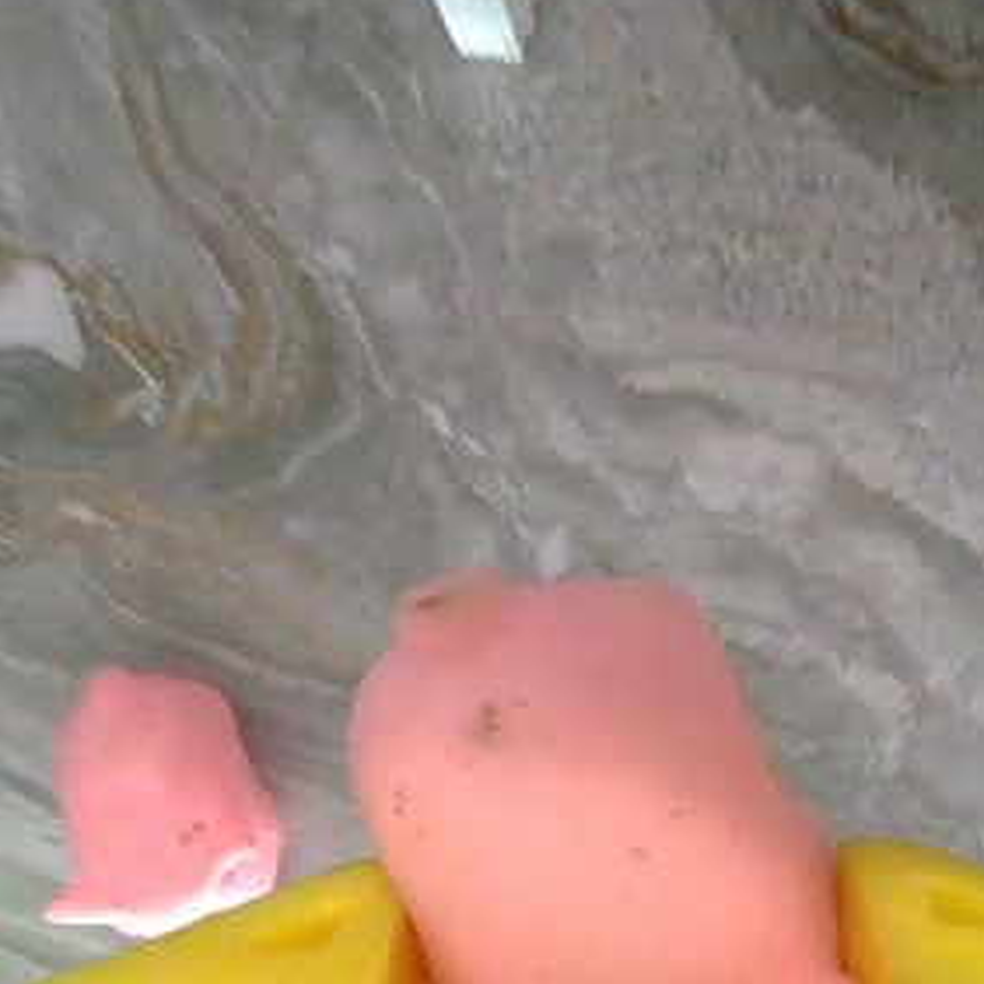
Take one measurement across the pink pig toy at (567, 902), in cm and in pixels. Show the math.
Actual size ≈ 2.6 cm
Opposite edges: (415, 920), (832, 872)
Size in the image = sqrt((832 - 415)^2 + (920 - 872)^2) = 420 px
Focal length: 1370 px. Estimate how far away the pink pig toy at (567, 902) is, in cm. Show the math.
Depth = focal length * actual size / size in the image = 1370 * 2.6 / 420 = 8.5 cm
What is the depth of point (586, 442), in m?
0.241
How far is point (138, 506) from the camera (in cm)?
24.4
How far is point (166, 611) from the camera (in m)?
0.241
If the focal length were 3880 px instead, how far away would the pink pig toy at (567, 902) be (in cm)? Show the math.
Depth = focal length * actual size / size in the image = 3880 * 2.6 / 420 = 24.0 cm
